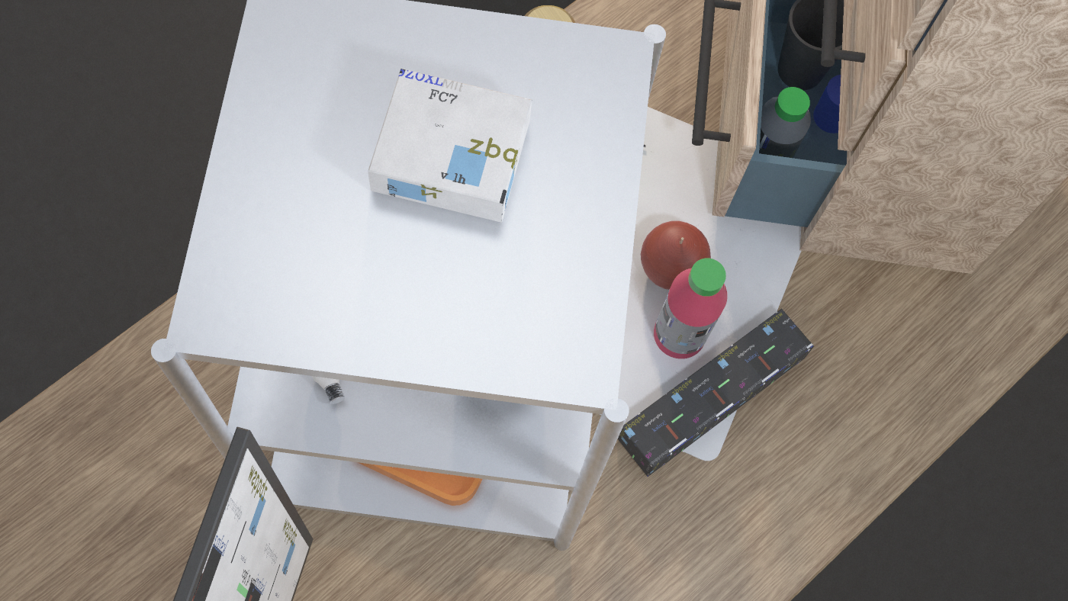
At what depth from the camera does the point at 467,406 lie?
0.96 meters

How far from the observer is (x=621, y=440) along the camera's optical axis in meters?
1.18

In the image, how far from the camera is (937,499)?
2164 millimetres

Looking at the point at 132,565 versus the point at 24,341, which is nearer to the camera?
the point at 132,565

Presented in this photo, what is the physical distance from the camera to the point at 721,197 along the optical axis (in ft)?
4.01

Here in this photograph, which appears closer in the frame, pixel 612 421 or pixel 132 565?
pixel 612 421

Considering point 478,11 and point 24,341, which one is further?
point 24,341

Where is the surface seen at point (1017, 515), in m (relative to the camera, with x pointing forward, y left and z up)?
(2.162, -0.812, -0.361)

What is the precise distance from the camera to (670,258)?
1.20 m

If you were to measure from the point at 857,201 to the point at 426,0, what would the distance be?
1476 mm

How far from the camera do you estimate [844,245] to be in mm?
1245

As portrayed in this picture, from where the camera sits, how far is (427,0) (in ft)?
8.07

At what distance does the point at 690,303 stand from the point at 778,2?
383mm

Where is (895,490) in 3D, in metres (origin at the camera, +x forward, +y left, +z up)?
(1.188, -0.334, -0.176)

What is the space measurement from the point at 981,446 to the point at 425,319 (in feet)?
5.50

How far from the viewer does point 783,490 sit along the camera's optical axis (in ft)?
3.88

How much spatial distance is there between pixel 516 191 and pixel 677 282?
13.99 inches
